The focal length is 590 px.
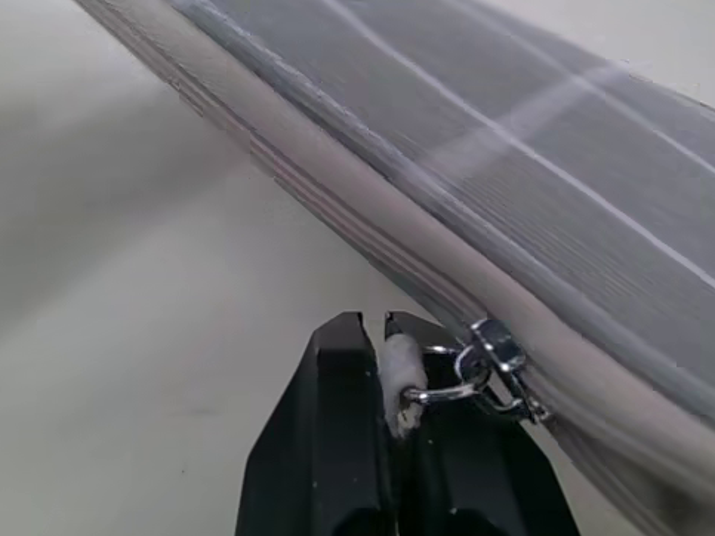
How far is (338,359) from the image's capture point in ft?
0.23

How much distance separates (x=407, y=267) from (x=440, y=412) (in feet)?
0.07

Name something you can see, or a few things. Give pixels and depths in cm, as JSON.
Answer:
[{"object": "metal slider", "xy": [487, 357], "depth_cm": 7.2}]

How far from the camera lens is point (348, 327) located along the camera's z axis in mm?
75

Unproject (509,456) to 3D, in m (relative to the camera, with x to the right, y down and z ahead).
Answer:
(0.016, 0.020, 0.063)

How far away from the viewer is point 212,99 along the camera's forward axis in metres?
0.08

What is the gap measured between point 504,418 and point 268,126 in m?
0.05

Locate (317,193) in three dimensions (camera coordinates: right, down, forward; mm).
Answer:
(-5, -10, 79)

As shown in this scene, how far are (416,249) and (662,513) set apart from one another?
0.04 metres

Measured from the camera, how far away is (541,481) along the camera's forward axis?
2.45 inches

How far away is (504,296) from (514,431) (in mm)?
17

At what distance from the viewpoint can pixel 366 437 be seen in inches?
2.44

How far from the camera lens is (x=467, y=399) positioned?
0.224 ft

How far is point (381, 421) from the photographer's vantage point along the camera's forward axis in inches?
2.58

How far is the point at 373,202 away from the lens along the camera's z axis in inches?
3.07
